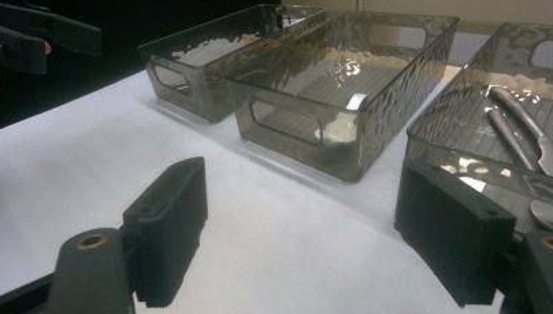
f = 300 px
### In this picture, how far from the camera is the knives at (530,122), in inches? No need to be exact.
About 11 in.

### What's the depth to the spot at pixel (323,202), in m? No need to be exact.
It's 0.26 m away.

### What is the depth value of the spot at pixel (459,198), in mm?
It's 73 mm away.

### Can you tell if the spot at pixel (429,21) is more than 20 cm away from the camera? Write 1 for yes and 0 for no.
1

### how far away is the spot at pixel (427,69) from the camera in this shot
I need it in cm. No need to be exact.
Looks like 32 cm.

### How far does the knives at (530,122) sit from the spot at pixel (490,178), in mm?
Somewhere around 183 mm.

